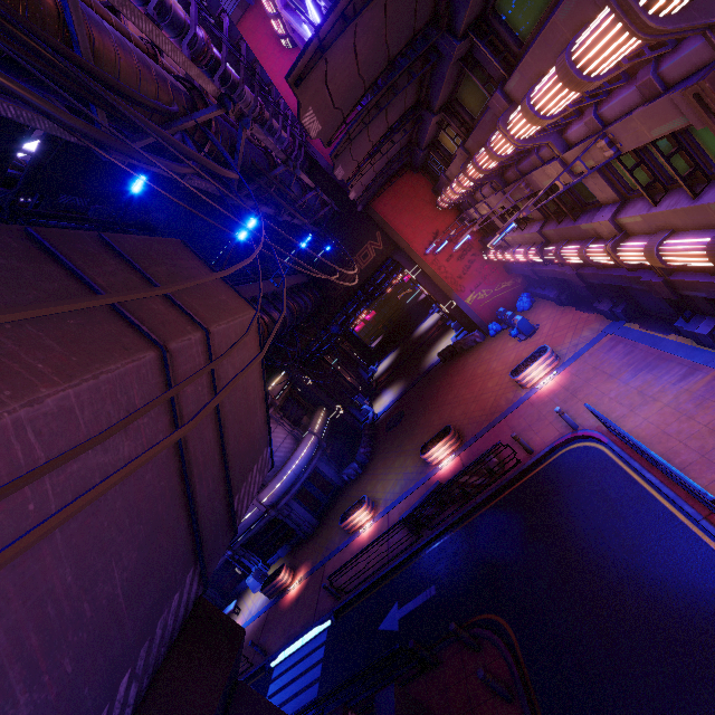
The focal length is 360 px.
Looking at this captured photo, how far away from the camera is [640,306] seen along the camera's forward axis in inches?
572

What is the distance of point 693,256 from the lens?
7777mm

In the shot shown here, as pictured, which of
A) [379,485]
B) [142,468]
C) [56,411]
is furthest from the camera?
[379,485]

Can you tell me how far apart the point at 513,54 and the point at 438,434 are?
1560cm

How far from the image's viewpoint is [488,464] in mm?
14562

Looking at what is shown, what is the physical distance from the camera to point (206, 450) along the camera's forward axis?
7.09 metres

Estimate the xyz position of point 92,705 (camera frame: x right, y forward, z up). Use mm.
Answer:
(-3230, 4352, -4236)

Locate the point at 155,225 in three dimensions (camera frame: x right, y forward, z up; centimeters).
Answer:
(-1296, 2298, 851)

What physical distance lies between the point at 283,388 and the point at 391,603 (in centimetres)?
1819

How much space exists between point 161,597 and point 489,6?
45.3 feet

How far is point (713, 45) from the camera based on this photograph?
16.3 feet

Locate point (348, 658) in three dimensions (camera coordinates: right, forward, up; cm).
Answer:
(-37, 1380, -1163)

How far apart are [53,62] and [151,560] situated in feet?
20.3

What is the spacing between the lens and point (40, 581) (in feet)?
12.2

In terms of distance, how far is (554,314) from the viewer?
2067 cm

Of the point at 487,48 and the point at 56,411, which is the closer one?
the point at 56,411

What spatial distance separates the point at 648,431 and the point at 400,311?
207ft

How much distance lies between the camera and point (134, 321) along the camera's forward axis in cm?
562

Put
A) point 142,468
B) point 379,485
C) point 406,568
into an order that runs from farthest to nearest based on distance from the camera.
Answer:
point 379,485 > point 406,568 > point 142,468

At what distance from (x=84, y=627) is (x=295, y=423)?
24.0 metres

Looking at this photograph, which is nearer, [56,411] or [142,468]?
[56,411]

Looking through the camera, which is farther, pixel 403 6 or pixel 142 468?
pixel 403 6

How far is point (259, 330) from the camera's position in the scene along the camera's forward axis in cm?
995
